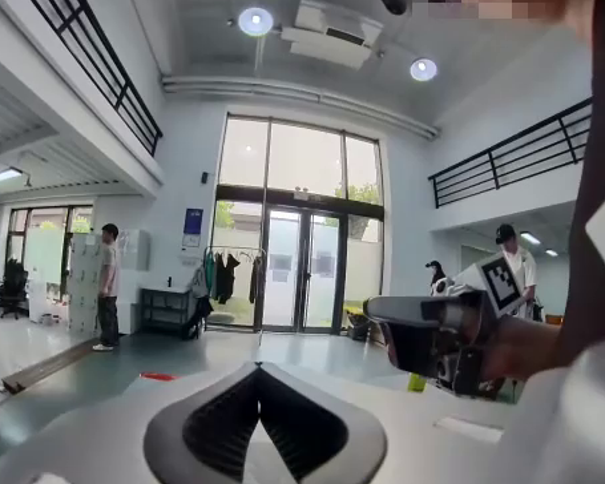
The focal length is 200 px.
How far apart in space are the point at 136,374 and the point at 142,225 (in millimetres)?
2521

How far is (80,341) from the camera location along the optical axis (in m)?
1.62

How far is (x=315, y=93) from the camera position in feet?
12.26

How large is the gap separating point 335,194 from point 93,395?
4706 mm

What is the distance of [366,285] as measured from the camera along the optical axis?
415.8cm

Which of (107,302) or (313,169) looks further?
(313,169)

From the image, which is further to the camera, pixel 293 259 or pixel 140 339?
pixel 293 259

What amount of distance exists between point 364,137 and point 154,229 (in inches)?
195.16

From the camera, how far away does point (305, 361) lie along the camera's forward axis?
8.238ft

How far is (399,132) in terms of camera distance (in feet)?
15.41

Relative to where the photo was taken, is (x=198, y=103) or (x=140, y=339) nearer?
(x=140, y=339)

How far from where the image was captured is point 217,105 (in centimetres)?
352.9

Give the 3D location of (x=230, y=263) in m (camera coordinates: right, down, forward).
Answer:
(-1.134, 0.343, 3.044)

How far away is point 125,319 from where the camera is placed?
6.882 ft

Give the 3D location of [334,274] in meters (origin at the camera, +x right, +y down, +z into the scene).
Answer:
(0.642, 0.637, 4.024)

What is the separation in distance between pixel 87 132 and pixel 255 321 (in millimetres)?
3689

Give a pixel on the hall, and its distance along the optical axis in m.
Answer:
(107,287), 1.540 m

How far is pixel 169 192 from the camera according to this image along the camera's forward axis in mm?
3021
